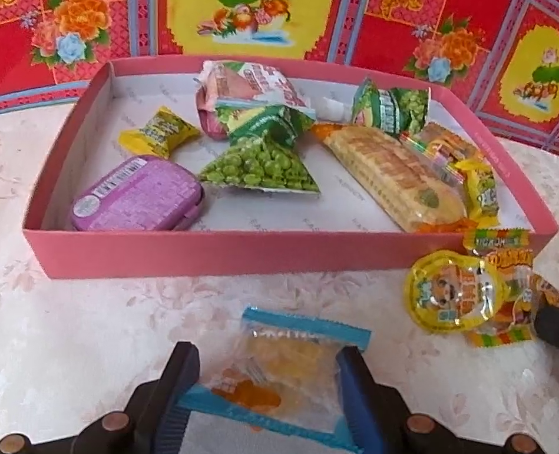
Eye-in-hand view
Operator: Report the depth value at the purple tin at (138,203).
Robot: The purple tin at (138,203) sits about 5.9 inches away.
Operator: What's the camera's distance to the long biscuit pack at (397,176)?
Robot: Around 7.3 inches.
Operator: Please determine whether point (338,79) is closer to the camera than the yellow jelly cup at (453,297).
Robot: No
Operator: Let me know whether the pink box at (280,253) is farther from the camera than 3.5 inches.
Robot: Yes
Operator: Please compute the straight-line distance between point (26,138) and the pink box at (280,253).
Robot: Best guess: 7.9 inches.
